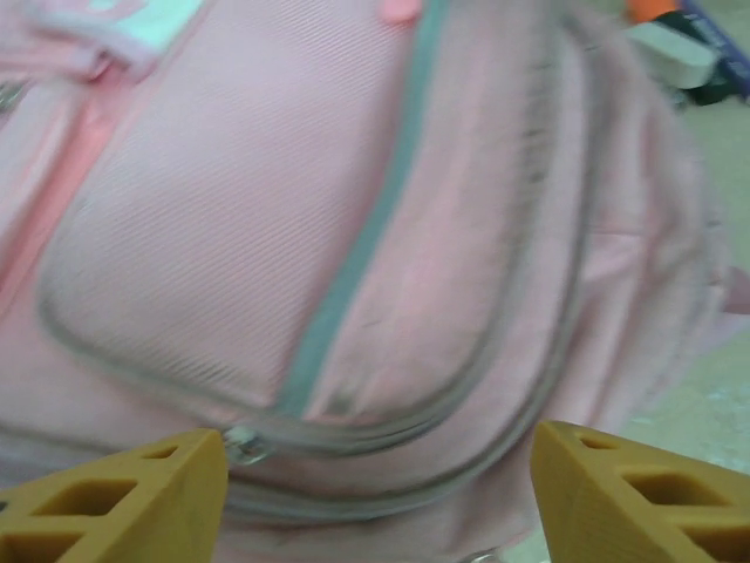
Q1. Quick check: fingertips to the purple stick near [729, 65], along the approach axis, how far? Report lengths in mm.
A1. 267

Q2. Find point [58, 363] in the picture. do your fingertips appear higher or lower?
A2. lower

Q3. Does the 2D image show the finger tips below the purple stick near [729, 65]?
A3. yes

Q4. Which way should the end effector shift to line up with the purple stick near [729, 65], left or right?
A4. right

